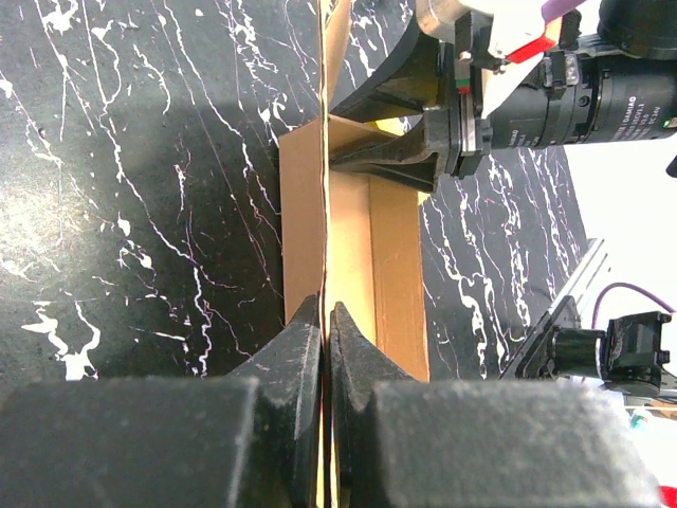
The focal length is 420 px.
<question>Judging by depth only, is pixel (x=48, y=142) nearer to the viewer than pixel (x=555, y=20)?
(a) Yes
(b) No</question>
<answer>b</answer>
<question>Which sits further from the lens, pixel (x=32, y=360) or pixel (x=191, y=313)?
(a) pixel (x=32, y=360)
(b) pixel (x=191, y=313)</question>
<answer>b</answer>
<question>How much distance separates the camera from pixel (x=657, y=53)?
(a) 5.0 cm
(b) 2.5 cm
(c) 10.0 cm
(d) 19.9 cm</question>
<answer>d</answer>
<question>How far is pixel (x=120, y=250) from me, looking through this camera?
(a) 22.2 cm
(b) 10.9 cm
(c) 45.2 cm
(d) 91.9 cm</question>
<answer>a</answer>
